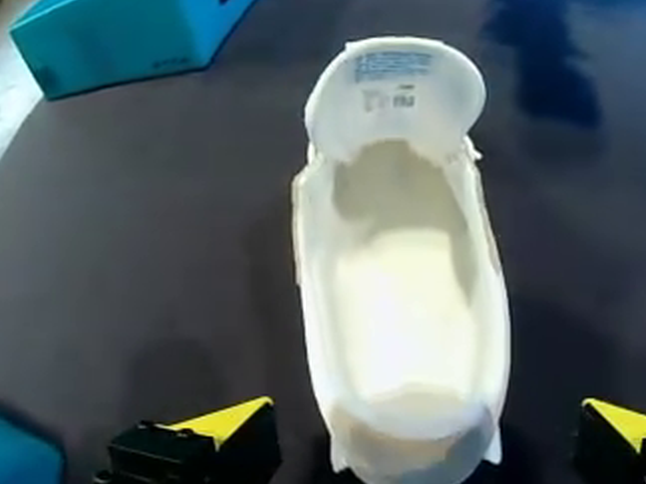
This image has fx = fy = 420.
How much distance separates the camera from the spot at pixel (x=593, y=148), in cm?
Answer:
About 30.0 cm
Judging by depth only, is the spot at pixel (x=192, y=50) nearer to the viewer than the spot at pixel (x=471, y=94)? Yes or no?
Answer:
No
What's the depth to the spot at pixel (x=122, y=204), in cm?
Answer:
About 35.9 cm
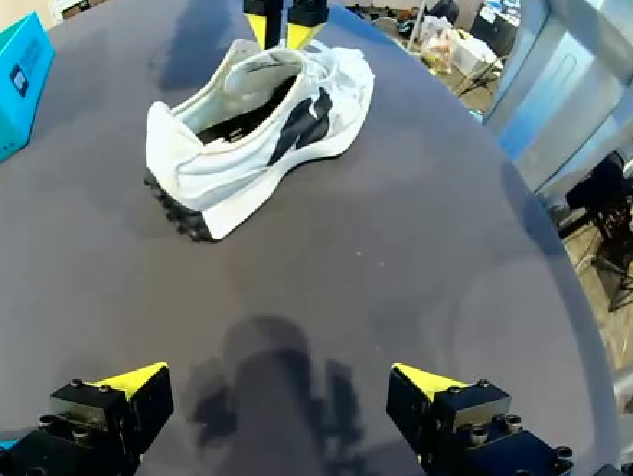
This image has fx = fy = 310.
How much distance separates the camera from the spot at pixel (x=297, y=406), in cm?
Answer:
About 21.0 cm
Judging by depth only, is the spot at pixel (x=378, y=240) nearer to the viewer than the spot at pixel (x=162, y=329)? Yes or no?
Answer:
No
What's the depth to the shoe at (x=255, y=131), in cm?
Answer:
About 21.1 cm
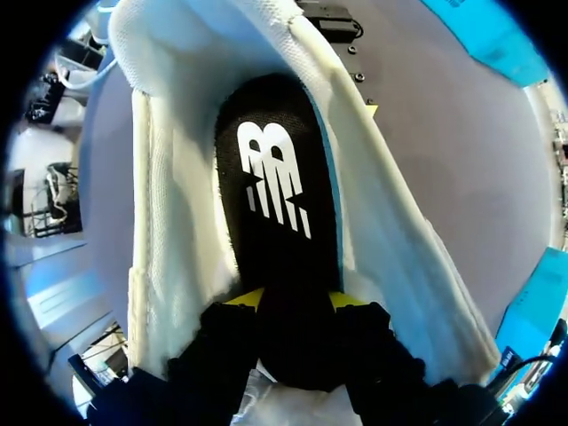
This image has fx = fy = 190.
How much distance separates the camera from the spot at pixel (x=411, y=114), in cm?
Answer:
About 11.3 cm
What's the depth to the spot at pixel (x=432, y=115), in cm?
Answer:
About 11.2 cm
